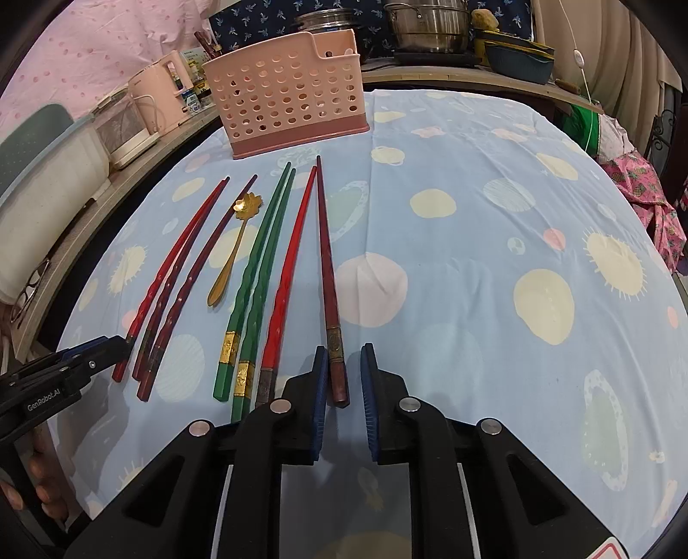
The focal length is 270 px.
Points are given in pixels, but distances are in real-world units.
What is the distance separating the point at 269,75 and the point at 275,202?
0.553 ft

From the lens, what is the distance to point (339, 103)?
0.262 metres

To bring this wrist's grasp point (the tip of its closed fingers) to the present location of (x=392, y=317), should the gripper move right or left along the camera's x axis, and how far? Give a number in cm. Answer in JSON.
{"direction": "right", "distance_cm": 2.3}

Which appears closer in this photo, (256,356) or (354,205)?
(256,356)

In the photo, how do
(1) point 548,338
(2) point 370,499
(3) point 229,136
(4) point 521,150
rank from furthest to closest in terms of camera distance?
(3) point 229,136 > (4) point 521,150 > (1) point 548,338 > (2) point 370,499

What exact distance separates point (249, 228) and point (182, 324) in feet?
0.305

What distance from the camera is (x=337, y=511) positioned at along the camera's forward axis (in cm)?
8.2

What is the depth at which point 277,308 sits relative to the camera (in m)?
0.147

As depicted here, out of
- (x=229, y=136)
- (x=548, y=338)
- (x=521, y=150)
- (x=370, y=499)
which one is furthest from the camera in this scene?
(x=229, y=136)

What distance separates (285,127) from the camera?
276 mm

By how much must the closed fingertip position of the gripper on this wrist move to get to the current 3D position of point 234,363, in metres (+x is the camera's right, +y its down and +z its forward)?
(-0.062, 0.004, 0.004)

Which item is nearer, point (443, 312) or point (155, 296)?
point (443, 312)

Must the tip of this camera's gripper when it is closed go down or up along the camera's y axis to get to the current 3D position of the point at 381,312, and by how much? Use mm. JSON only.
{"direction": "up", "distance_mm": 24}

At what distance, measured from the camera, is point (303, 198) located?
0.210 metres

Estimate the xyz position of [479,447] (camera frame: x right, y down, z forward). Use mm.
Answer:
(35, 41, 54)

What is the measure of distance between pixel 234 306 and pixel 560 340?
19.1 centimetres

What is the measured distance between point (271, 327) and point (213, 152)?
0.367 meters

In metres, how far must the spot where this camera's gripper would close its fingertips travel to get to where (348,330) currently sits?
0.017

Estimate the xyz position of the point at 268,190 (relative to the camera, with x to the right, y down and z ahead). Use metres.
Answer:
(-0.074, -0.095, 0.236)

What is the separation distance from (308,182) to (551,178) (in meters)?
0.236

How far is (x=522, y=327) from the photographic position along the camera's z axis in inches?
4.54

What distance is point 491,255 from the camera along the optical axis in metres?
0.145

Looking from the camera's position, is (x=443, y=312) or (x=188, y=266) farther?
(x=188, y=266)

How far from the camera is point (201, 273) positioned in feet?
0.602

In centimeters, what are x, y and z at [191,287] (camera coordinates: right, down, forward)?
(-11.5, -0.1, 17.6)

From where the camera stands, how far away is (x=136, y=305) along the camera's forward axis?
0.177 metres

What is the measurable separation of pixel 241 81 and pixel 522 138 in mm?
347
